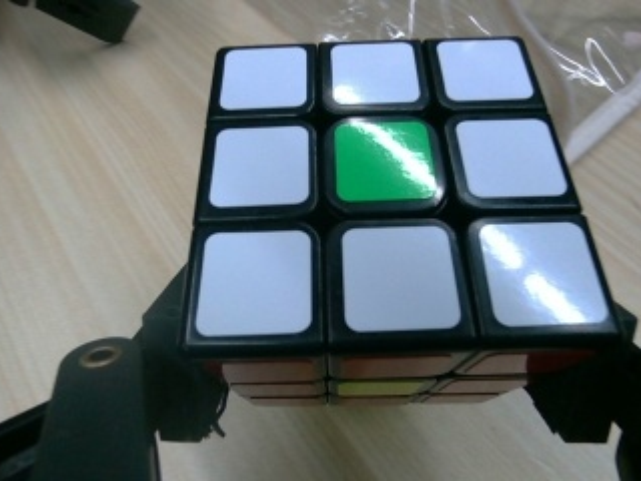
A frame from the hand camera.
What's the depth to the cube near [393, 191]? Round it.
0.06m
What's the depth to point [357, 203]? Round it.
0.06m
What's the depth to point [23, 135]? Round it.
0.20m
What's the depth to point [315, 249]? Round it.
0.05m
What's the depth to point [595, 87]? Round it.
0.21m
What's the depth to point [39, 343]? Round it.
0.15m
